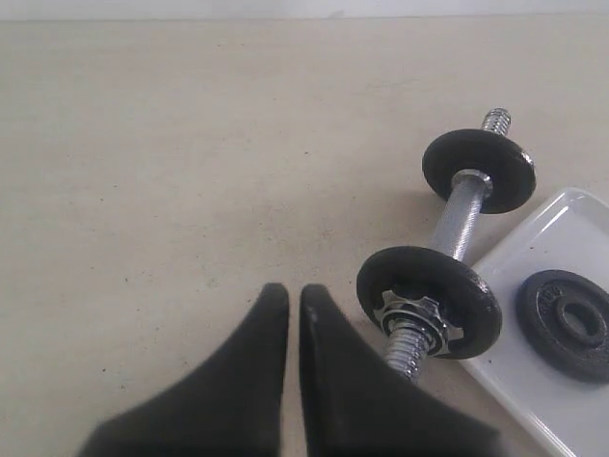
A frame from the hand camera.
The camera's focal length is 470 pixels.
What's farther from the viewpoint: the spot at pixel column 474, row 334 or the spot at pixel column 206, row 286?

The spot at pixel column 206, row 286.

